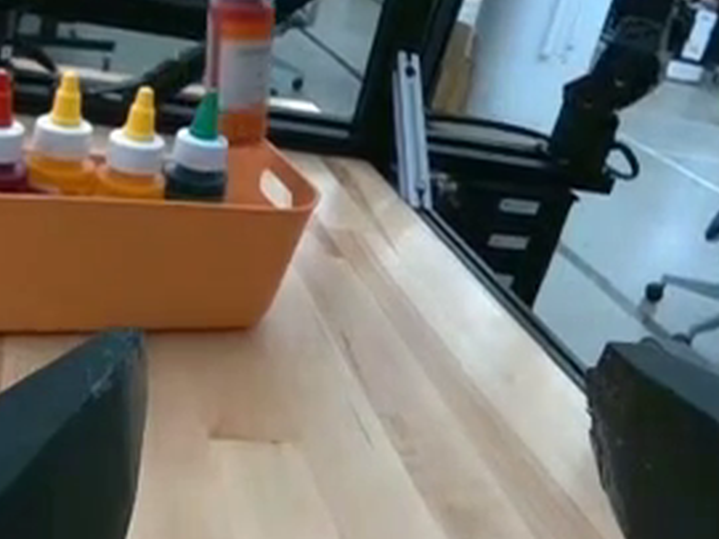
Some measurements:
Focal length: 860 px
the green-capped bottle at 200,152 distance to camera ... 17.6 inches.
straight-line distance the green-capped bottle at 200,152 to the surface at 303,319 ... 4.7 inches.
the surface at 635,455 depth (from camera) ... 3.8 inches.
